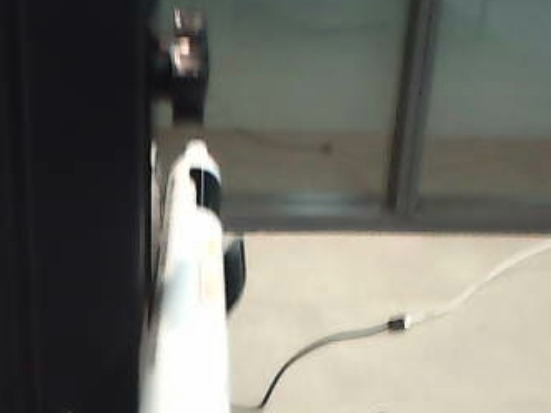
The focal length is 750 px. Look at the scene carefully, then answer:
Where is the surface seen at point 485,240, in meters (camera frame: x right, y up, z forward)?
(0.492, -0.080, 1.778)

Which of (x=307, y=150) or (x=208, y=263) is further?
(x=307, y=150)

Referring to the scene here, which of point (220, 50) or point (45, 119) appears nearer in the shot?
point (45, 119)

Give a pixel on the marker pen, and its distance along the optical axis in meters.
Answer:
(180, 318), 0.147 meters

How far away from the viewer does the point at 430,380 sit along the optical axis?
54.57 inches

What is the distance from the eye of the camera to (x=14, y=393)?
163 mm

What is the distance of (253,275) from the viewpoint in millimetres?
1624

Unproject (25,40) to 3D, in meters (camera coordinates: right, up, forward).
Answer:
(-0.041, 0.027, 0.125)

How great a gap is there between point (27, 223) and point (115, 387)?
0.04m

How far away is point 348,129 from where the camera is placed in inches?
66.79

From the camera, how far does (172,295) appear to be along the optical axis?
153 mm

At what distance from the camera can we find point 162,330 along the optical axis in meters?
0.14

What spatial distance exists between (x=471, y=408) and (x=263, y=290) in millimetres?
469

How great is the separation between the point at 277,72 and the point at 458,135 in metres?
0.44

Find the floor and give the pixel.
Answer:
[423,318]

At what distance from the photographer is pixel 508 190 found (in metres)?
1.79

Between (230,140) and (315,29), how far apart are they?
317 millimetres

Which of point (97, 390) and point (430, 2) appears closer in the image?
point (97, 390)

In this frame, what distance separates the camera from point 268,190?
5.779 ft
